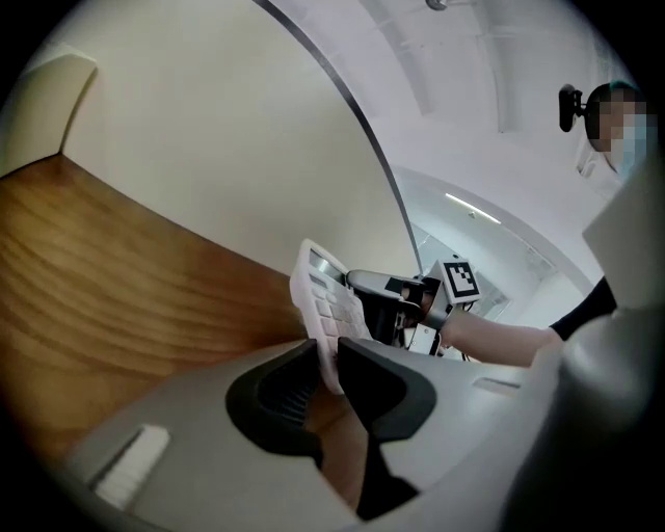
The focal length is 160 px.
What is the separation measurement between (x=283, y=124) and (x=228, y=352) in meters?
0.23

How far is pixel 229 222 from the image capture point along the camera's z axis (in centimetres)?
17.9

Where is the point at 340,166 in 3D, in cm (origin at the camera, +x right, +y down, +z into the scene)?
(1.4, -14.0, 20.4)

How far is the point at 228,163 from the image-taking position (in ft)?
0.46

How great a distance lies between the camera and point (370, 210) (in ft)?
0.92

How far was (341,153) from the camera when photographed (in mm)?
192

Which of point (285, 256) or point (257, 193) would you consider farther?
point (285, 256)

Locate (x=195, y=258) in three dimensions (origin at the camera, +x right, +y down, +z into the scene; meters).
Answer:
(-0.145, -0.006, 0.139)

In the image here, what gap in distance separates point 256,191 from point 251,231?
0.06 meters

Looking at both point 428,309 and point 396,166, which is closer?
point 428,309

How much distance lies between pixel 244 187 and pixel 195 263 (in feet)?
0.34

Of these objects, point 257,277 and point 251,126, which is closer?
point 251,126

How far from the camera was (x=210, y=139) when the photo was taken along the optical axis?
0.11 meters

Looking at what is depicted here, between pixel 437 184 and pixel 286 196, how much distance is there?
2.25m

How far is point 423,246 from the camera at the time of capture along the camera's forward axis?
132.34 inches

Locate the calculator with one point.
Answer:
(326, 300)

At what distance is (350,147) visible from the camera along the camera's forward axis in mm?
191

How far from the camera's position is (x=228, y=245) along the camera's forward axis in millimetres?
194
